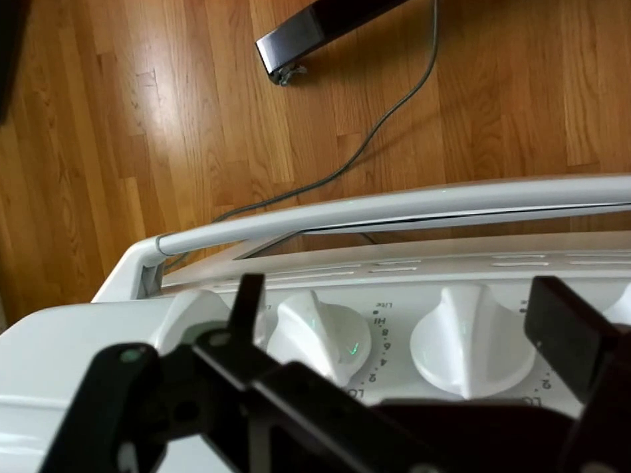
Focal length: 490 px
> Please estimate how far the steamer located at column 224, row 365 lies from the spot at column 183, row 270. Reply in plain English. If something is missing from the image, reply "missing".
missing
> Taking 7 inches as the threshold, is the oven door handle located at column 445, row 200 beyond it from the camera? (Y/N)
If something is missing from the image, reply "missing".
Y
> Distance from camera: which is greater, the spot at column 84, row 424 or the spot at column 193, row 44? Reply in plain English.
I think the spot at column 193, row 44.
